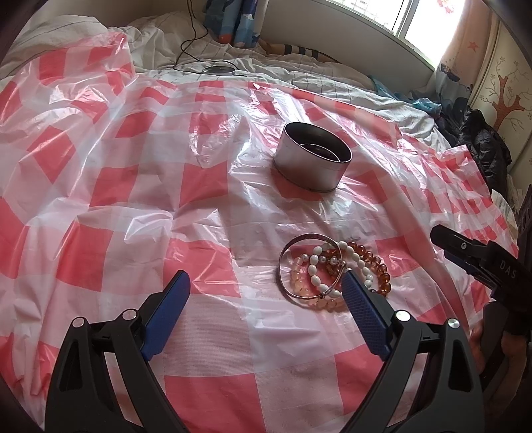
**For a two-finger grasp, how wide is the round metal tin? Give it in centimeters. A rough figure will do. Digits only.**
9

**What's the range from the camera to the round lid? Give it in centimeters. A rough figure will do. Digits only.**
50

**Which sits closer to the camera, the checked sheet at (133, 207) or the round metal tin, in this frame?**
checked sheet

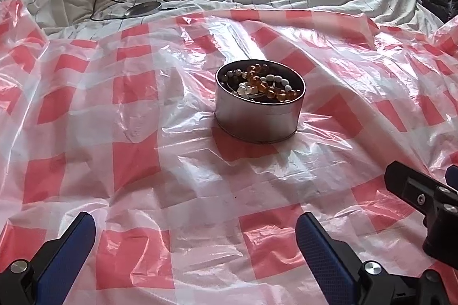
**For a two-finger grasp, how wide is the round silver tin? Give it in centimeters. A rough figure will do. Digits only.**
9

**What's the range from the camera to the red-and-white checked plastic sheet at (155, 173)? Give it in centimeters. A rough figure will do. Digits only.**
22

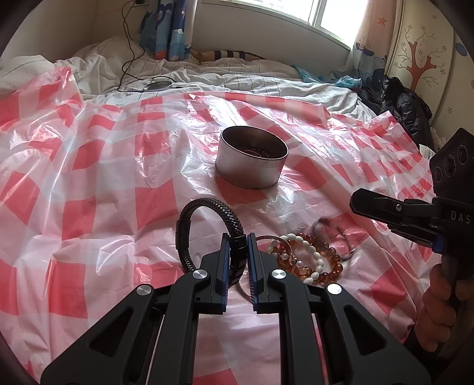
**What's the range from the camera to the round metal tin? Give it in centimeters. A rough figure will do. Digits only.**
21

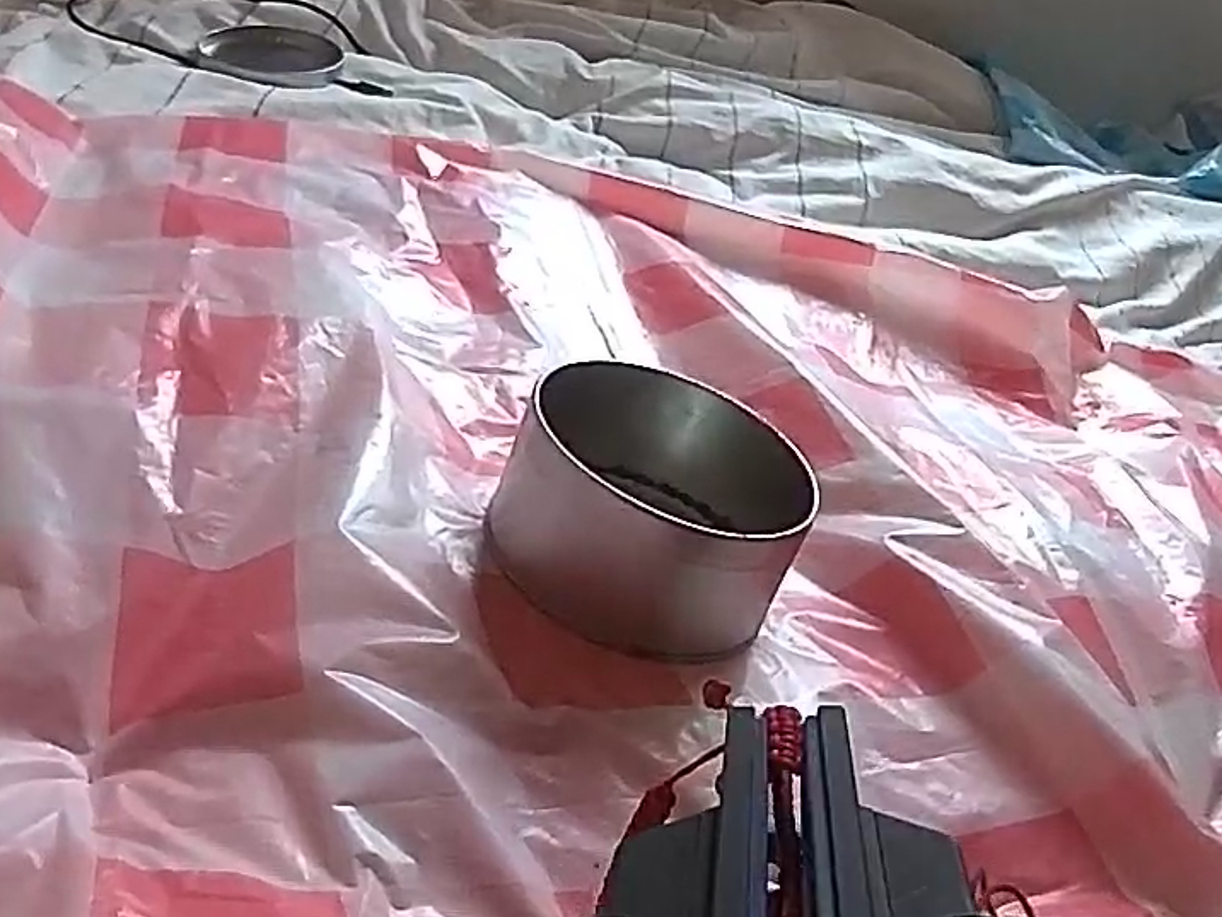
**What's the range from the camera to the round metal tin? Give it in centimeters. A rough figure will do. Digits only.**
29

